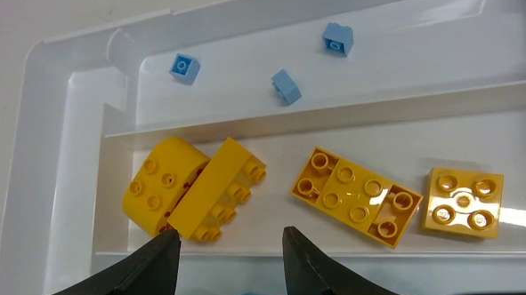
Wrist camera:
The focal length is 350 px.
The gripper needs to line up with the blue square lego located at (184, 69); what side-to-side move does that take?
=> Centering the tool tip on the blue square lego located at (184, 69) calls for a sideways translation of 3.6 cm left.
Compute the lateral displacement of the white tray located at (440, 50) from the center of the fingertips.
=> The lateral shift required before the jaws line up with the white tray located at (440, 50) is 12.2 cm right.
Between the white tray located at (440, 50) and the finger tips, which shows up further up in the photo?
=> The white tray located at (440, 50) is further up in the photo.
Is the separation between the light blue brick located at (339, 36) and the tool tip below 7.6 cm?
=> Nope.
